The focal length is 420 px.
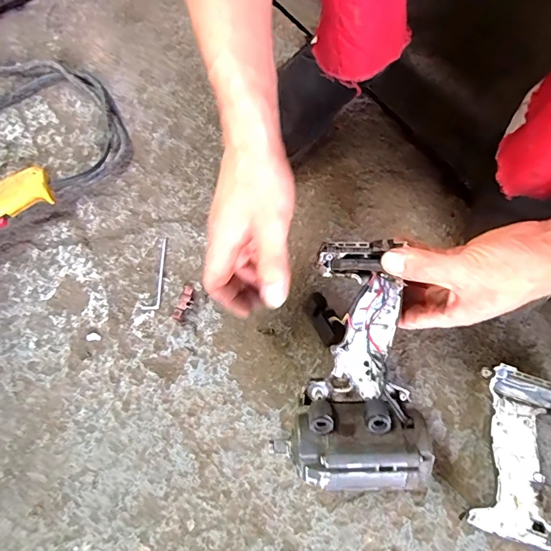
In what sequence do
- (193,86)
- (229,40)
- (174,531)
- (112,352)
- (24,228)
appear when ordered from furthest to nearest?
(193,86) > (24,228) > (112,352) > (174,531) > (229,40)

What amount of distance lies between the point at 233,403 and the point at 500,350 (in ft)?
0.93

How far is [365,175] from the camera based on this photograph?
0.51m

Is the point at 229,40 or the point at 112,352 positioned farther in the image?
the point at 112,352

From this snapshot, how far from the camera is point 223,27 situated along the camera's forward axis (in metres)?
0.30

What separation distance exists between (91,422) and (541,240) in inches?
17.44

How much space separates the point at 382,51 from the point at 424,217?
19.7cm

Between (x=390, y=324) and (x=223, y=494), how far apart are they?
0.747 ft

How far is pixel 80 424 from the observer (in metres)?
0.43

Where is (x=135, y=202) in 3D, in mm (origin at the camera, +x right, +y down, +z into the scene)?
(-170, -89, 509)

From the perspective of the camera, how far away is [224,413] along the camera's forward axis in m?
0.42

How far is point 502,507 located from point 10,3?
90.2 centimetres

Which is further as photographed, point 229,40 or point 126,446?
point 126,446

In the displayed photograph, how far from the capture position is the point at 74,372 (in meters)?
0.45

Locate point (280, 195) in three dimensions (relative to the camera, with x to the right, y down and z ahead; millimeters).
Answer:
(3, -61, 316)

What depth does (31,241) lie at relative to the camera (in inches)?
19.76

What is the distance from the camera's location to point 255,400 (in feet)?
1.41

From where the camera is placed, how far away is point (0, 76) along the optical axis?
58.9 centimetres

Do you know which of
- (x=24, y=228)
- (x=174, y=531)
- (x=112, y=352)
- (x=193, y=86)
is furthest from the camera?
(x=193, y=86)

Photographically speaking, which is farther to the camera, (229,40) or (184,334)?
(184,334)

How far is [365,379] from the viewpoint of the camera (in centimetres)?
38.3

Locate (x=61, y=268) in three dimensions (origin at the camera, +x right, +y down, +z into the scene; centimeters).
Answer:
(-25.0, -0.8, 48.7)

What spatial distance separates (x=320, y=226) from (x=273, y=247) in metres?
0.18
